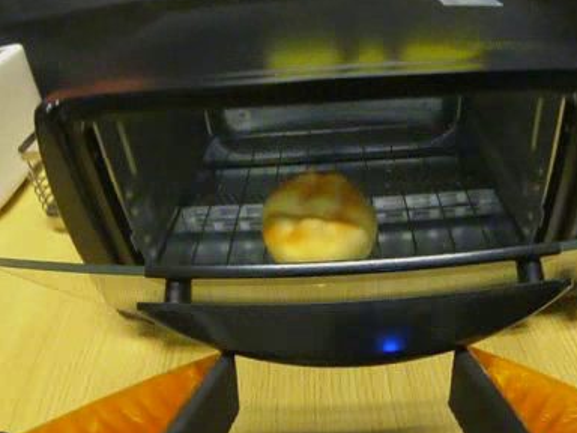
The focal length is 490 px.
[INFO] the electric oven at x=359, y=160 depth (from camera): 0.366 m
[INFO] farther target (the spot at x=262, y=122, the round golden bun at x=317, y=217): The spot at x=262, y=122
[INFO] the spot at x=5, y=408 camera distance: 0.257 m
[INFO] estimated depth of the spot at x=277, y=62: 0.202 m
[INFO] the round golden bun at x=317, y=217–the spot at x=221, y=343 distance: 0.121 m
